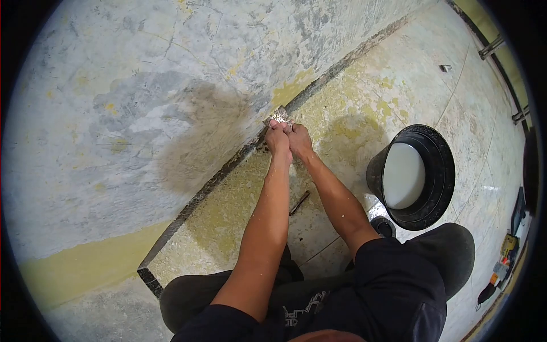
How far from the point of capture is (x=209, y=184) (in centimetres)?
57.1

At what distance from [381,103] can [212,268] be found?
0.950 m

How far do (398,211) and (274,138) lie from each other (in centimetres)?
39.2

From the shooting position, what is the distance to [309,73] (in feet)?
1.298

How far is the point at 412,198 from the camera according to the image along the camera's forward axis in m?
0.366

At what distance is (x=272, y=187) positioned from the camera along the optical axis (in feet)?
1.233

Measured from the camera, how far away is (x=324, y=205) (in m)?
0.420

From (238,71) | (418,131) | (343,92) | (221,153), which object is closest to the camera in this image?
(238,71)

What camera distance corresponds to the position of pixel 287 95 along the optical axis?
0.425 meters

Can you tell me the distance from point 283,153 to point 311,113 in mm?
237

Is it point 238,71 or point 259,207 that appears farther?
point 259,207

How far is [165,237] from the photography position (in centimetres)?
65.8

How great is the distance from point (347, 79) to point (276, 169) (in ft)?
1.442

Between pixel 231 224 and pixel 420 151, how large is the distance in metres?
0.681

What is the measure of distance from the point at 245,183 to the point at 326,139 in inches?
12.41

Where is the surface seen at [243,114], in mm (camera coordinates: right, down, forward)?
(-57, -123, 364)

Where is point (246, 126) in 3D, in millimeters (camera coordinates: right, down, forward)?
(-58, -112, 419)

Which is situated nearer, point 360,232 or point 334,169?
point 360,232

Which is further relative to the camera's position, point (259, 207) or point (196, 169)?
point (196, 169)

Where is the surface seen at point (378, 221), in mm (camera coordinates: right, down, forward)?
(367, 169, 492)

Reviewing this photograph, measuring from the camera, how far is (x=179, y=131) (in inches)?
10.03

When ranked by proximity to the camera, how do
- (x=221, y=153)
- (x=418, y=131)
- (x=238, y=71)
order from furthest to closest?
1. (x=221, y=153)
2. (x=418, y=131)
3. (x=238, y=71)

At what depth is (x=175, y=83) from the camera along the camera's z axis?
173 mm
